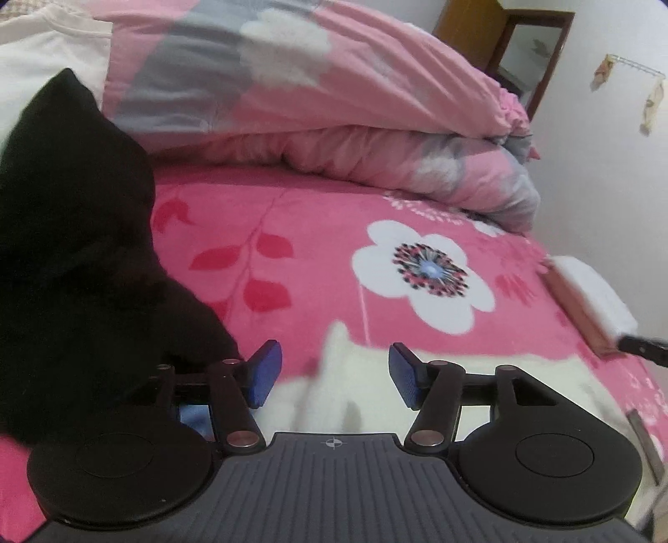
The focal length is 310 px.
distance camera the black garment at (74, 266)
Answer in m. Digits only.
0.145
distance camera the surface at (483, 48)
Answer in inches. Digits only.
73.5
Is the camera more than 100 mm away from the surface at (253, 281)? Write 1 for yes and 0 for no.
1
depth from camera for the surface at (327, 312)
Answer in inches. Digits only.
12.0
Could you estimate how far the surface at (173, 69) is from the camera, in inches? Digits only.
10.8
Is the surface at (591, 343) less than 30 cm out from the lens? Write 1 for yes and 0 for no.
0
